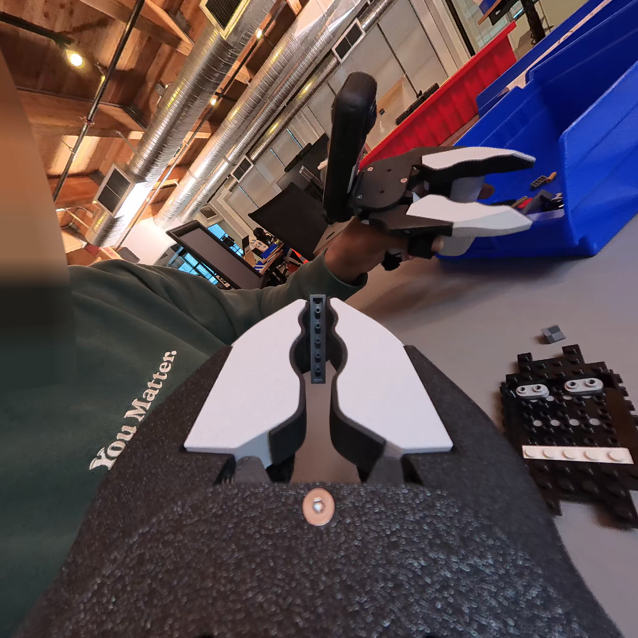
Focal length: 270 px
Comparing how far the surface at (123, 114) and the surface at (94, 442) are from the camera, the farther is the surface at (123, 114).
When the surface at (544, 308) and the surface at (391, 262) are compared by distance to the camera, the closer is the surface at (544, 308).
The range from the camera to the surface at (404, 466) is 0.062 m.
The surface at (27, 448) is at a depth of 0.195 m.
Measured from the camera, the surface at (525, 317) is 0.213 m away.
